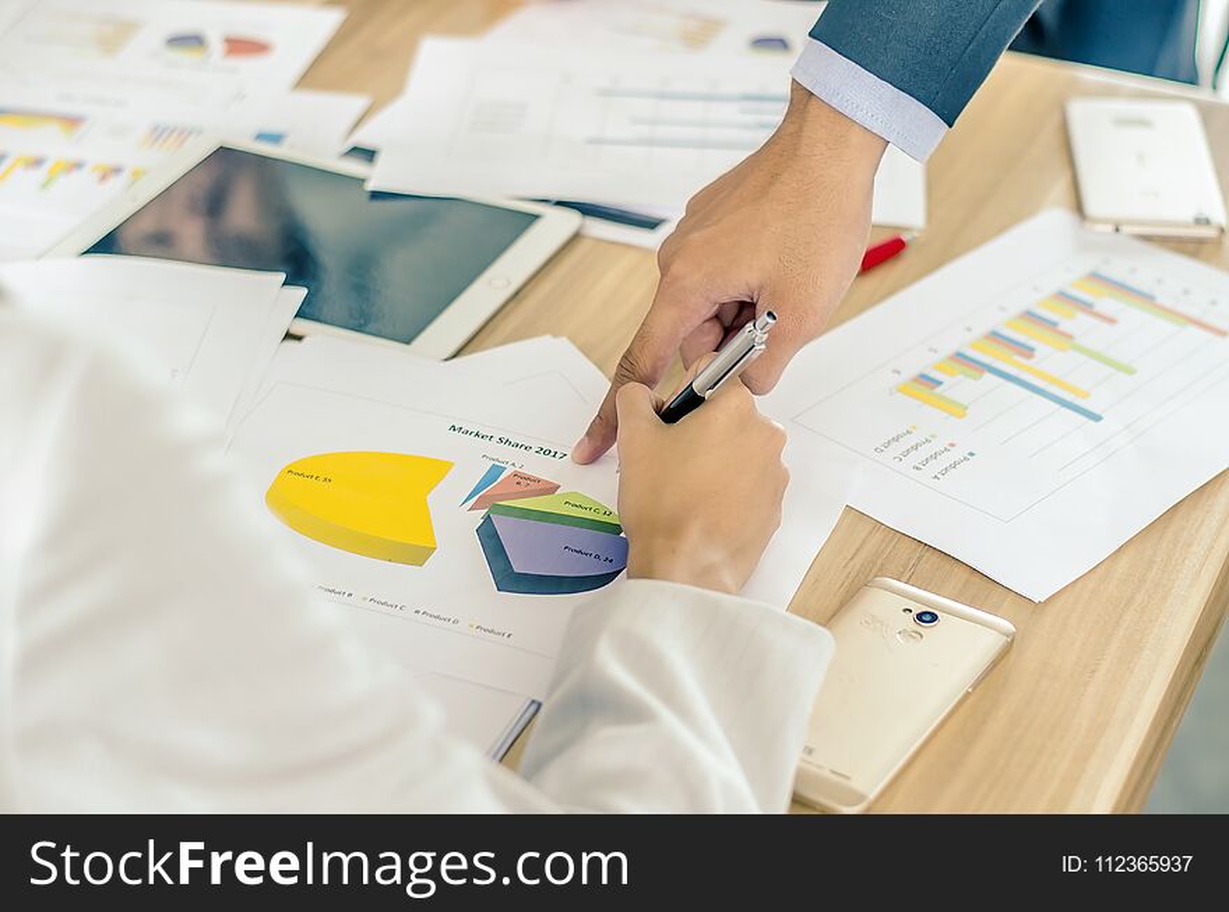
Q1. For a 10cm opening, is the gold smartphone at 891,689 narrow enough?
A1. Yes

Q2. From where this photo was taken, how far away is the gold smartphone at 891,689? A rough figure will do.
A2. It's about 97cm away.

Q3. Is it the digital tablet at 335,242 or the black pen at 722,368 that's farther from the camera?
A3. The digital tablet sits farther back.

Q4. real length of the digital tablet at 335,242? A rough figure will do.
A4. Roughly 28cm.

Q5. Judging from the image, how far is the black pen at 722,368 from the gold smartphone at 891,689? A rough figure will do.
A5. Around 20cm, point to point.

